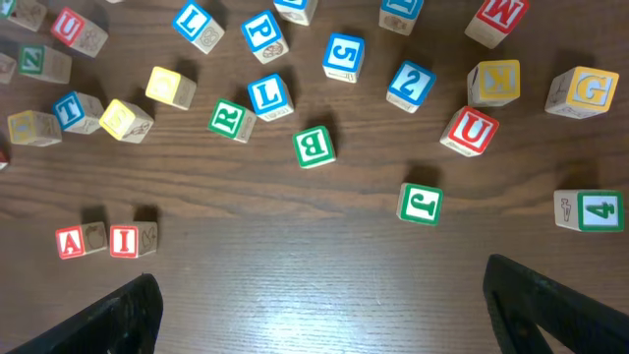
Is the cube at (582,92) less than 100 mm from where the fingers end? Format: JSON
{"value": false}
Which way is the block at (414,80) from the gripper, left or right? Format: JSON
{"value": "right"}
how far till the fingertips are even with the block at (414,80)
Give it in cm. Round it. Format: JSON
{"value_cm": 20}
